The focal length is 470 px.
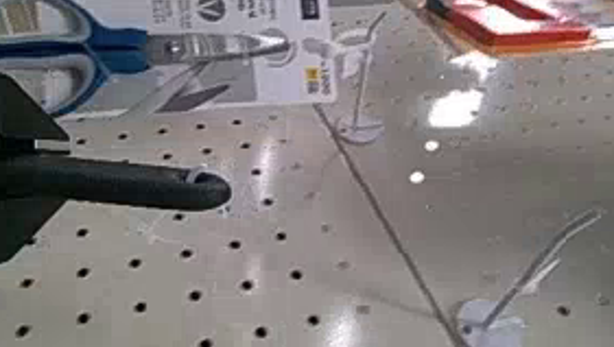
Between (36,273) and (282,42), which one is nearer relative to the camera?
(36,273)

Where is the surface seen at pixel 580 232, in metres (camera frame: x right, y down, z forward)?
(0.177, 0.039, 0.326)

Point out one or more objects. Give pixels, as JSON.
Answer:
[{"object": "thin black bar", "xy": [125, 184]}]

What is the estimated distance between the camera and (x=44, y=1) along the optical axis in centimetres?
23.7

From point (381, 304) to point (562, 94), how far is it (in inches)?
12.06

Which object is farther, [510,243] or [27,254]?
[510,243]

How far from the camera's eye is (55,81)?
24.3cm

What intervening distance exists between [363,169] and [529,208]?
0.376 ft

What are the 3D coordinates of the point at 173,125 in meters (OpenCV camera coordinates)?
(-0.103, -0.037, 0.355)

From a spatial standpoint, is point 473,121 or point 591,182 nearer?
point 591,182

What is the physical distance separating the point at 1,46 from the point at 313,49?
0.175m

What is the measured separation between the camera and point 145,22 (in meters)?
0.261

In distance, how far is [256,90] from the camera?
0.284 m

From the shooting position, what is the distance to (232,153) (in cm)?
33.8

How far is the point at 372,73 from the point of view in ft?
1.454

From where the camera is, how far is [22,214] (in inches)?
4.41

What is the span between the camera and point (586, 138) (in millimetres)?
408

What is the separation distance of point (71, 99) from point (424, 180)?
0.779 feet
